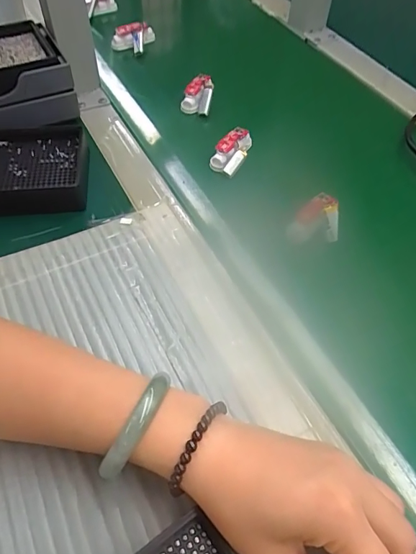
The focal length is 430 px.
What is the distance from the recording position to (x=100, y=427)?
0.236 m

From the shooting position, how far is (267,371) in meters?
0.308

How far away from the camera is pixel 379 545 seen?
0.195 meters

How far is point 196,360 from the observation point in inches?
12.29

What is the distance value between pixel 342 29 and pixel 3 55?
17.85 inches

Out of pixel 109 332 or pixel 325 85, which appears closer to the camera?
pixel 109 332

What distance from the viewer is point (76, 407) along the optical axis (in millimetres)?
233

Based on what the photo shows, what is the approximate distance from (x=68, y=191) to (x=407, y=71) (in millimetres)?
582

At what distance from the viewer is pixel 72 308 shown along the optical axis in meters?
0.334

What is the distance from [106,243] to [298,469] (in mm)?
245

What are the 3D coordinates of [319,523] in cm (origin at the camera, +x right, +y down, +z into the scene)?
(5.0, 11.0, 19.3)

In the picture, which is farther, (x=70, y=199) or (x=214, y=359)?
(x=70, y=199)

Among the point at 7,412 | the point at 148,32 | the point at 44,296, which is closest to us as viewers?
the point at 7,412

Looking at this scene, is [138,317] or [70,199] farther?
[70,199]

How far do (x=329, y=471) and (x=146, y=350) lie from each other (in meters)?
0.155

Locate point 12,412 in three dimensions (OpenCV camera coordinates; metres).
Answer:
(-0.107, 0.075, 0.237)

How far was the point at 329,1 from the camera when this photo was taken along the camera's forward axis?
588mm

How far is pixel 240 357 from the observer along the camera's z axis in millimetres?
312

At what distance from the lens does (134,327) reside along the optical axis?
1.074 feet

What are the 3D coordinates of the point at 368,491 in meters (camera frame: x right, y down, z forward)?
(0.077, 0.103, 0.208)

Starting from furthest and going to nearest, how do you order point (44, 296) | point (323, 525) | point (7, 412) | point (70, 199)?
point (70, 199) → point (44, 296) → point (7, 412) → point (323, 525)

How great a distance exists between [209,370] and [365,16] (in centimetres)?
56.9

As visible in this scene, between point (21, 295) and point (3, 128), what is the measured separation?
0.603ft
